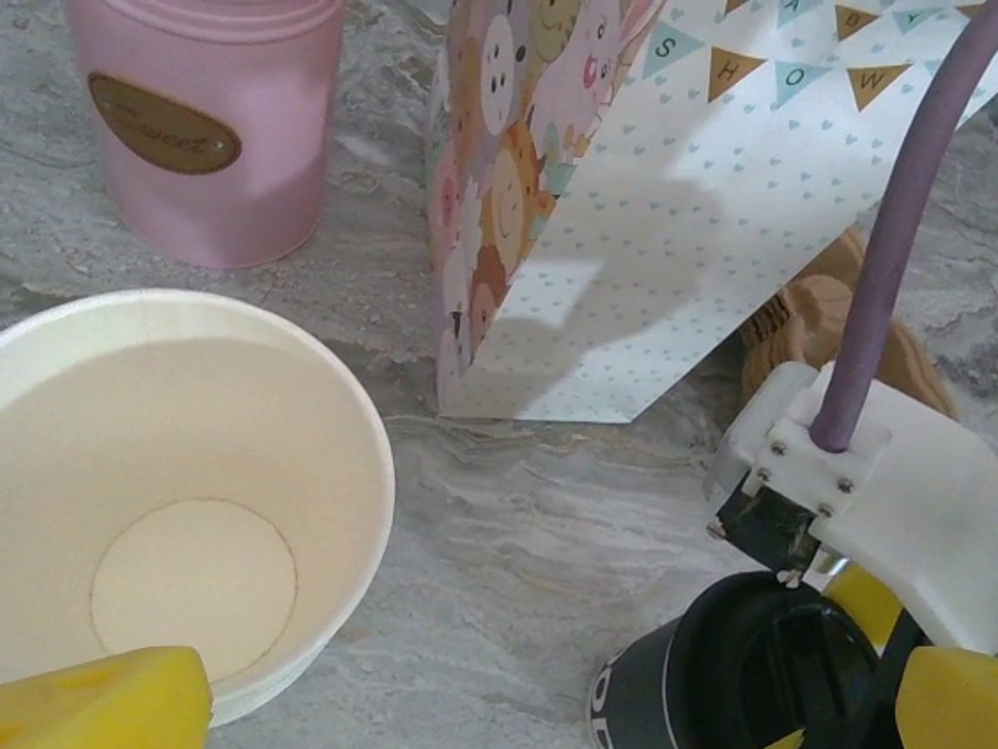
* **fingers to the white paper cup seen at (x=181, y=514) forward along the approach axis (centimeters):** 12.4
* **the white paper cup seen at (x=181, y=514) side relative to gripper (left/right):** left
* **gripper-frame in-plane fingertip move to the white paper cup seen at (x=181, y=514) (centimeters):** 12.3 left / 5.4 down
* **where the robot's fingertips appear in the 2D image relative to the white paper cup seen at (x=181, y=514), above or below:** below
